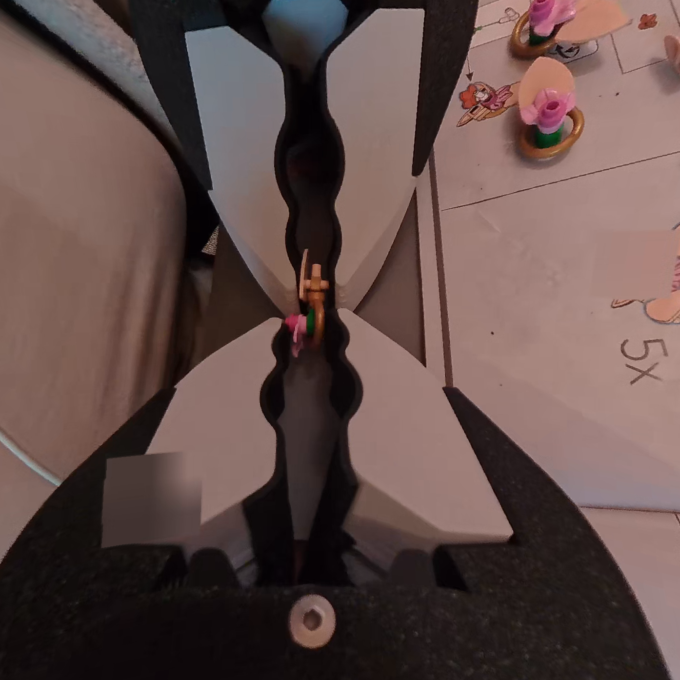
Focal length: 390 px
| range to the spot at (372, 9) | 4.4 inches |
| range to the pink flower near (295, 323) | 5.1 inches |
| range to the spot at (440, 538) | 2.5 inches |
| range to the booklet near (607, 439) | 4.3 inches |
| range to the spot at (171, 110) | 4.4 inches |
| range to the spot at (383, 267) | 6.0 inches |
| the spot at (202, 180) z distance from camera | 4.7 inches |
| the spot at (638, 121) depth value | 5.2 inches |
